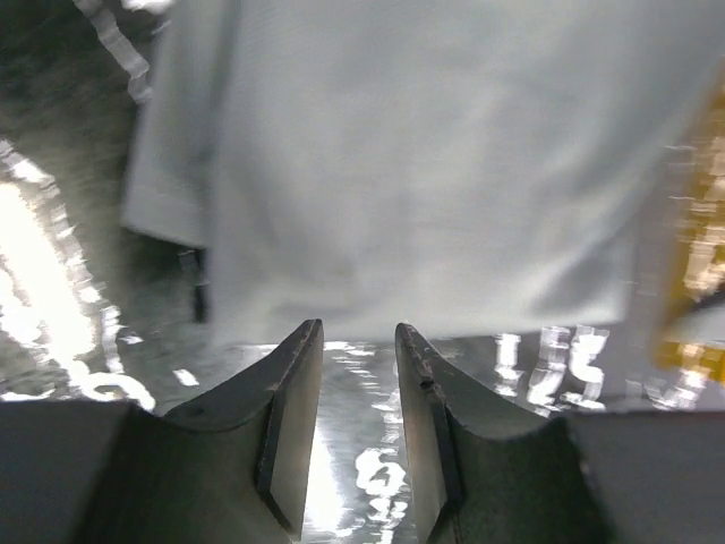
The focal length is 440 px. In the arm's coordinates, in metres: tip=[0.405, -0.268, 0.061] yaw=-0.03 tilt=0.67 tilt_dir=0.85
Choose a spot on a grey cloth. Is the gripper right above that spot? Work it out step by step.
Grey cloth: at (432, 164)
Where the gripper would land: (327, 302)
Gap right in the image ~ 0.038 m
Gap up in the image ~ 0.051 m
Image right, in the arm's axes = (cos(yaw), sin(yaw)) = (cos(-0.03), sin(-0.03)) = (1.000, -0.030)
Image up, in the arm's axes = (-sin(yaw), cos(yaw)) = (0.030, 1.000)
Move = gap right * image right + gap up * image up = 0.038 * (1.000, -0.030) + 0.051 * (0.030, 1.000) = (0.040, 0.050) m
Target = tip + move = (0.405, -0.268) + (0.040, 0.050) = (0.445, -0.218) m
Distance to move = sqrt(0.040**2 + 0.050**2) = 0.064 m
Lined up (within 0.02 m)? 0.064 >= 0.02, so no
